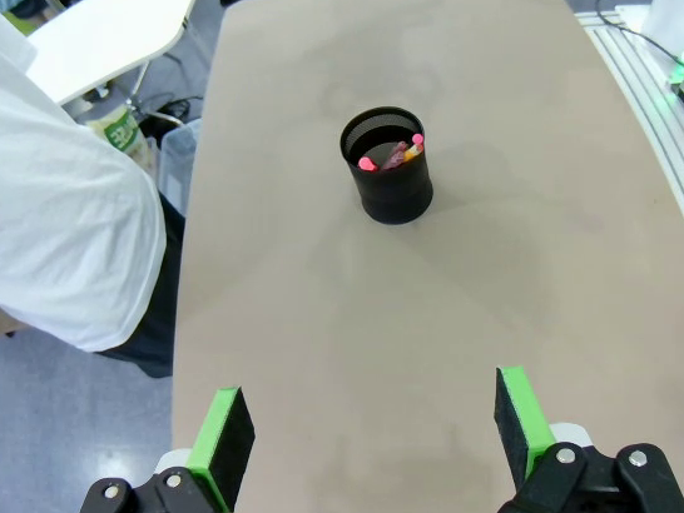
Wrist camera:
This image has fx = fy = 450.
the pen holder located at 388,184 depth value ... 16.8 inches
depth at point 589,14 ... 29.3 inches
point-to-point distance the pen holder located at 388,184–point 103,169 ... 17.1 inches
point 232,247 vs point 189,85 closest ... Point 232,247
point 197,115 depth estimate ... 84.8 inches
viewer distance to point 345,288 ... 18.9 inches
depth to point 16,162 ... 17.8 inches
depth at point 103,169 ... 23.5 inches
